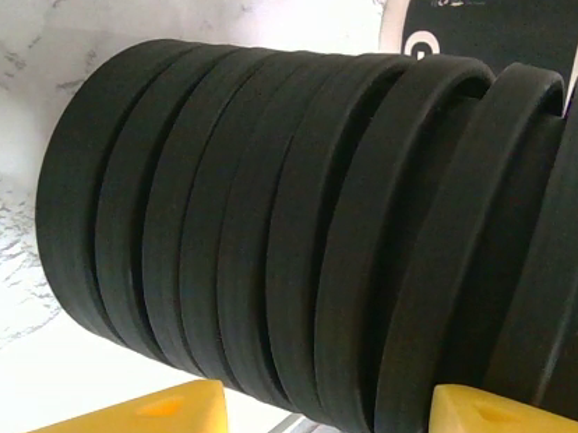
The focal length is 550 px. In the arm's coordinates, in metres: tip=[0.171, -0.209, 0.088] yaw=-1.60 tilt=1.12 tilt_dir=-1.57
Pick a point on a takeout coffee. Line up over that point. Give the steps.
Takeout coffee: at (510, 18)
Going straight down, the gripper lands at: (23, 293)
Offset right in the image ~ 0.201 m
Offset up in the image ~ 0.044 m
Image right, in the arm's axes = (cos(yaw), sin(yaw)) = (cos(-1.60), sin(-1.60)) = (-0.029, -1.000)
Image up, in the arm's axes = (-sin(yaw), cos(yaw)) = (1.000, -0.029)
Move = offset right * image right + offset up * image up = 0.201 * (-0.029, -1.000) + 0.044 * (1.000, -0.029) = (0.038, -0.202) m
Goal = tip + move = (0.171, -0.209) + (0.038, -0.202) = (0.209, -0.411) m
Distance to move = sqrt(0.038**2 + (-0.202)**2) = 0.206 m
Already lined up (within 0.02 m)? 0.206 >= 0.02, so no
